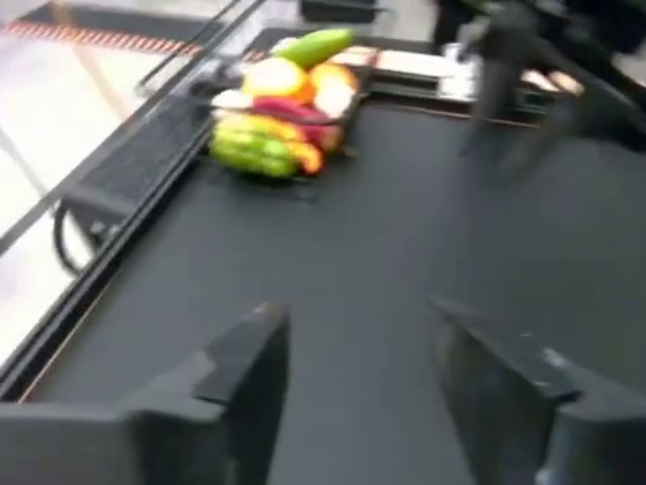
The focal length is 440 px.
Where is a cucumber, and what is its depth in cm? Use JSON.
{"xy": [310, 49], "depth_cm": 58.6}
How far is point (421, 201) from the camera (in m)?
0.506
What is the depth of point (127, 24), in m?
2.957
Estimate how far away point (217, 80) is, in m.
0.630
